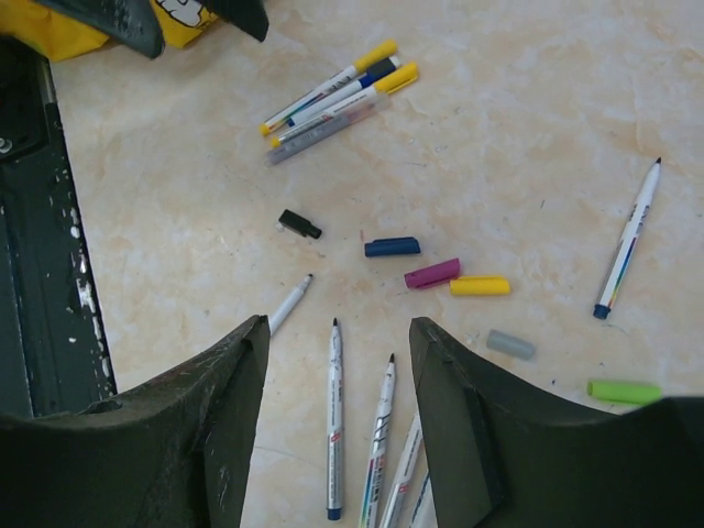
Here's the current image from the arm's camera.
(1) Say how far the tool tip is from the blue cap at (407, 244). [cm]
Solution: 18.4
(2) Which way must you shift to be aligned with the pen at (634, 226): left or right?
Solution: right
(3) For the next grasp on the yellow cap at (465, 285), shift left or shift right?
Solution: right
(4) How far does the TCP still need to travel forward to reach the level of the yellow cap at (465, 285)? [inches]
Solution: 4.3
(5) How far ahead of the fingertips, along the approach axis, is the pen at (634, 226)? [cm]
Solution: 14.2
